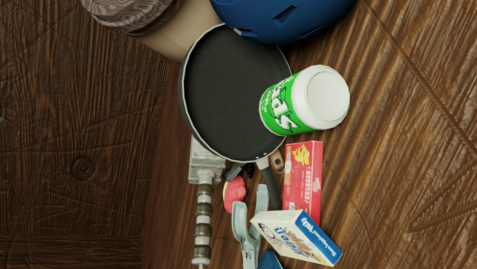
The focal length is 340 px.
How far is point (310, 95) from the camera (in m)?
0.467
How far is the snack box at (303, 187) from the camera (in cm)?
54.7
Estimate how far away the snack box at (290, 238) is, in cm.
50.7
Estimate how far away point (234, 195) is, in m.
0.782
